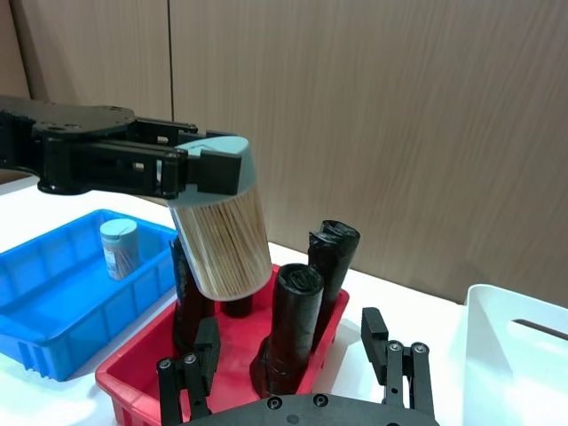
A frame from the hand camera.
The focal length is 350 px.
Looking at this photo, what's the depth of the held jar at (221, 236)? 0.173 m
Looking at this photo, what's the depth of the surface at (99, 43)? 0.670 m
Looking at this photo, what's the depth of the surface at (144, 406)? 0.282 m
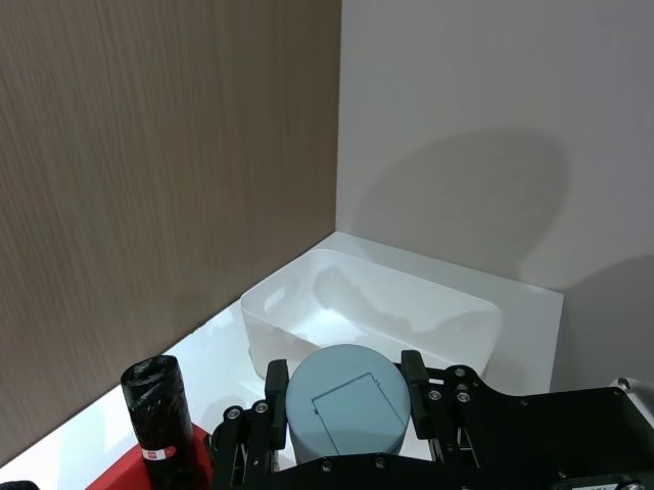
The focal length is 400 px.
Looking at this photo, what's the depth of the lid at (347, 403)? 0.165 m
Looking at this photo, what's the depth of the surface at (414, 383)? 0.169 m
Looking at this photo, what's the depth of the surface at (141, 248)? 0.517 m
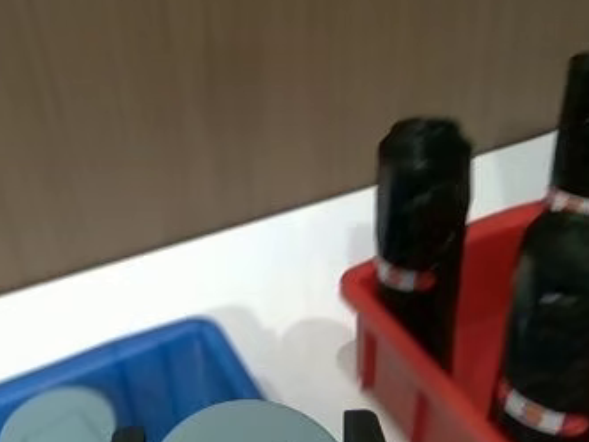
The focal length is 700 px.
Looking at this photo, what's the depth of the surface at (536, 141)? 0.639 m
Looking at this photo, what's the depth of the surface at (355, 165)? 0.570 m
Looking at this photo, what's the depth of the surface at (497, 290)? 0.438 m
